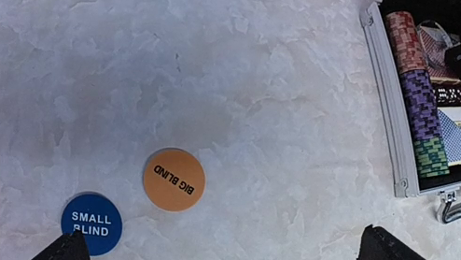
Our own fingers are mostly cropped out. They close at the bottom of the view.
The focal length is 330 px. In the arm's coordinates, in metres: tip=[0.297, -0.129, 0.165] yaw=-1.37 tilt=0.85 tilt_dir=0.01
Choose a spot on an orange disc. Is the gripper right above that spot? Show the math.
Orange disc: pixel (174, 175)
Where the gripper would land: (179, 230)
Gap right in the picture ≈ -0.003 m
Gap up in the picture ≈ 0.044 m
Picture right, in the arm's axes = (cos(yaw), sin(yaw)) = (cos(-1.37), sin(-1.37)) = (0.199, -0.980)
Picture up, in the arm's axes = (-sin(yaw), cos(yaw)) = (0.980, 0.199)
Move = gap right × picture right + gap up × picture up = -0.003 × (0.199, -0.980) + 0.044 × (0.980, 0.199) = (0.043, 0.012) m
New position = tip + move = (0.297, -0.129) + (0.043, 0.012) = (0.340, -0.117) m
Length of the move = √(0.043² + 0.012²) = 0.045 m
Lined up (within 0.02 m)? 0.045 ≥ 0.02, so no
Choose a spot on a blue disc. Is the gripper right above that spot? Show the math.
Blue disc: pixel (90, 214)
Where the gripper would land: (179, 230)
Gap right in the picture ≈ -0.069 m
Gap up in the picture ≈ 0.010 m
Picture right, in the arm's axes = (cos(yaw), sin(yaw)) = (cos(-1.37), sin(-1.37)) = (0.199, -0.980)
Picture up, in the arm's axes = (-sin(yaw), cos(yaw)) = (0.980, 0.199)
Move = gap right × picture right + gap up × picture up = -0.069 × (0.199, -0.980) + 0.010 × (0.980, 0.199) = (-0.004, 0.070) m
New position = tip + move = (0.297, -0.129) + (-0.004, 0.070) = (0.293, -0.059) m
Length of the move = √((-0.004)² + 0.070²) = 0.070 m
Lined up (within 0.02 m)? 0.070 ≥ 0.02, so no
